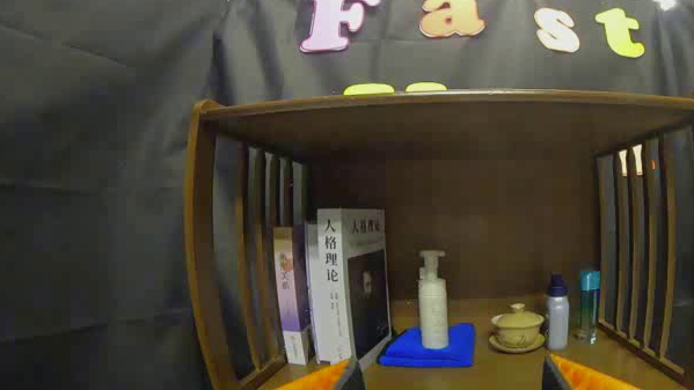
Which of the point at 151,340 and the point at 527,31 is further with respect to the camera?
the point at 527,31

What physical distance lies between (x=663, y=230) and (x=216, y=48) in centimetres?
147.3

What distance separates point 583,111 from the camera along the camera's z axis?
0.313m

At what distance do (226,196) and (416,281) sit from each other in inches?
24.52

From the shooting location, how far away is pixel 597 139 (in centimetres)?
43.9

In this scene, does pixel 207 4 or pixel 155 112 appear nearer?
pixel 155 112

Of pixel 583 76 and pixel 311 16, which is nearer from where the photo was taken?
pixel 583 76

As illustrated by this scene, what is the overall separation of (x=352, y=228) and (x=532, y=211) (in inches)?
13.13

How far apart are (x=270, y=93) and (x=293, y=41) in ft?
0.829

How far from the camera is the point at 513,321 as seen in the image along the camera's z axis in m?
0.495

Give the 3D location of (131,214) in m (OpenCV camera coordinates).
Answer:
(-0.587, 0.053, 0.895)

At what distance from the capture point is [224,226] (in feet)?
3.371

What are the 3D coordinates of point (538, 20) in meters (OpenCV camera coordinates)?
(0.664, -0.772, 1.149)

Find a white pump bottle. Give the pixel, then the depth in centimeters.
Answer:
(433,303), 53.7 centimeters

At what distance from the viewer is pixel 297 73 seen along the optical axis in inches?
50.04

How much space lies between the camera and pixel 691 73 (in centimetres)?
89.8

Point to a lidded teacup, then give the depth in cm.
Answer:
(518, 326), 47.9 cm

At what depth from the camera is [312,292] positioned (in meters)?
0.519

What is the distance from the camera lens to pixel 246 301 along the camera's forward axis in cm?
45.4
